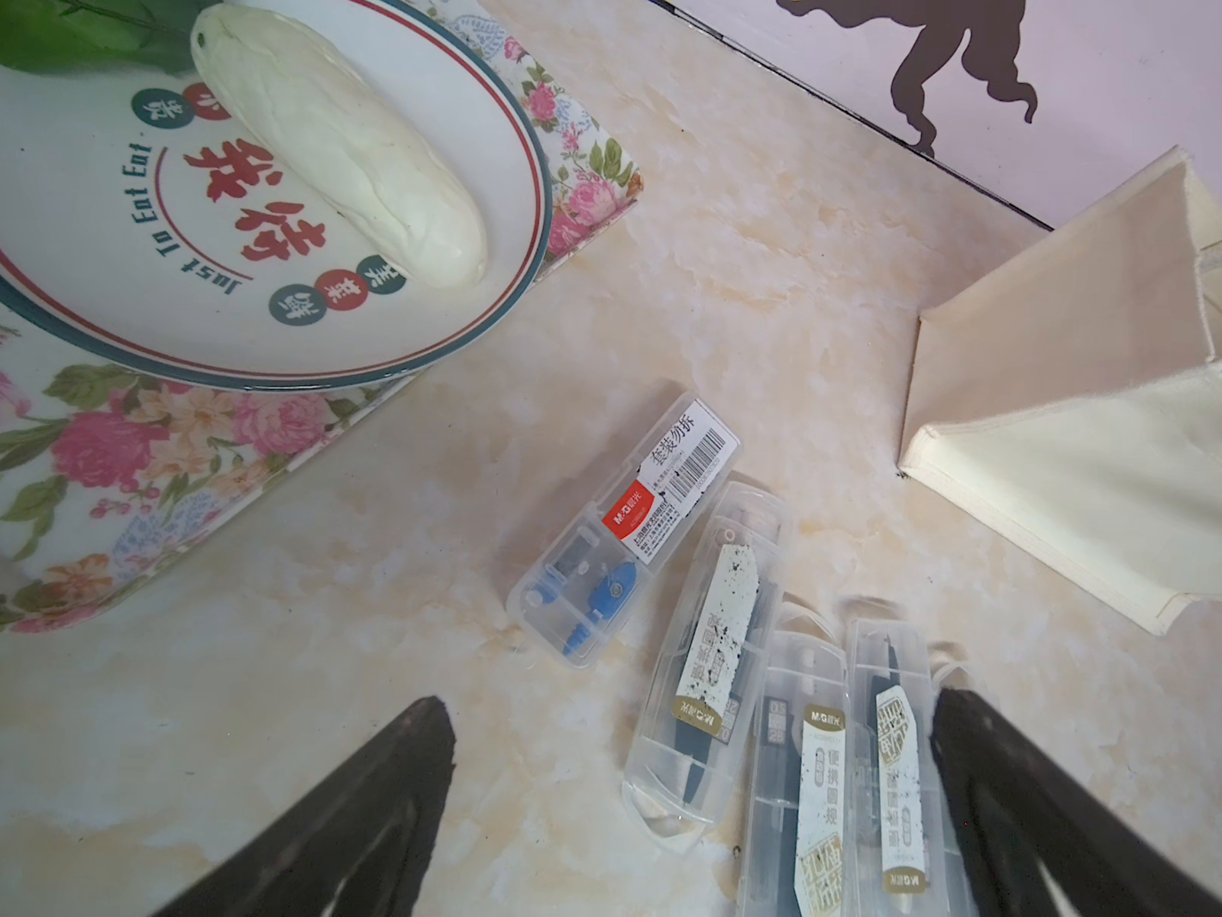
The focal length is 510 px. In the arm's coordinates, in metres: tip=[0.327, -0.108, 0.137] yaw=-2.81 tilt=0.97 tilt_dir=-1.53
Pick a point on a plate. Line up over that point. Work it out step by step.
Plate: at (108, 239)
Spot straight below the gripper: (564, 712)
Gap right in the picture ≈ -0.179 m
Gap up in the picture ≈ 0.142 m
Picture right, in the arm's axes = (cos(yaw), sin(yaw)) = (cos(-2.81), sin(-2.81)) = (-0.946, -0.326)
Picture up, in the arm's axes = (-sin(yaw), cos(yaw)) = (0.326, -0.946)
Move = gap right × picture right + gap up × picture up = -0.179 × (-0.946, -0.326) + 0.142 × (0.326, -0.946) = (0.216, -0.076) m
Target = tip + move = (0.327, -0.108) + (0.216, -0.076) = (0.543, -0.184) m
Length of the move = √(0.216² + (-0.076)²) = 0.229 m
Lined up before the move (within 0.02 m)? 0.229 ≥ 0.02, so no
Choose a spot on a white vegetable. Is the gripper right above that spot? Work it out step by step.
White vegetable: at (339, 143)
Spot straight below the gripper: (564, 712)
Gap right in the picture ≈ -0.109 m
Gap up in the picture ≈ 0.174 m
Picture right, in the arm's axes = (cos(yaw), sin(yaw)) = (cos(-2.81), sin(-2.81)) = (-0.946, -0.326)
Picture up, in the arm's axes = (-sin(yaw), cos(yaw)) = (0.326, -0.946)
Move = gap right × picture right + gap up × picture up = -0.109 × (-0.946, -0.326) + 0.174 × (0.326, -0.946) = (0.160, -0.129) m
Target = tip + move = (0.327, -0.108) + (0.160, -0.129) = (0.487, -0.237) m
Length of the move = √(0.160² + (-0.129)²) = 0.206 m
Lined up (within 0.02 m)? 0.206 ≥ 0.02, so no
